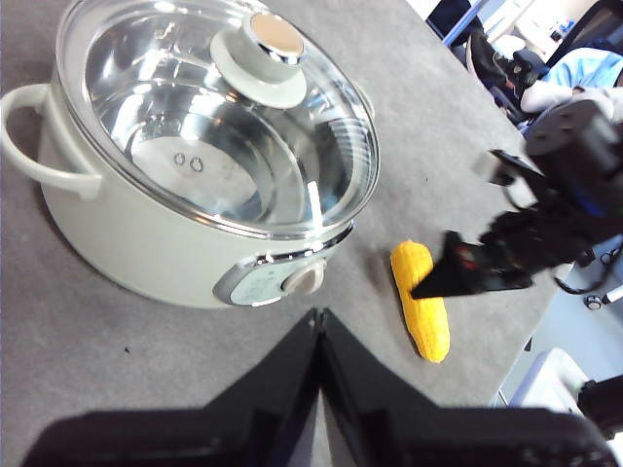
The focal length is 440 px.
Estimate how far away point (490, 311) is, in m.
0.56
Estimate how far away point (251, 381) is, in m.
0.09
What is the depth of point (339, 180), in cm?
37.1
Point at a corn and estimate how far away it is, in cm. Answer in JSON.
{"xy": [421, 313], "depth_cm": 46.4}
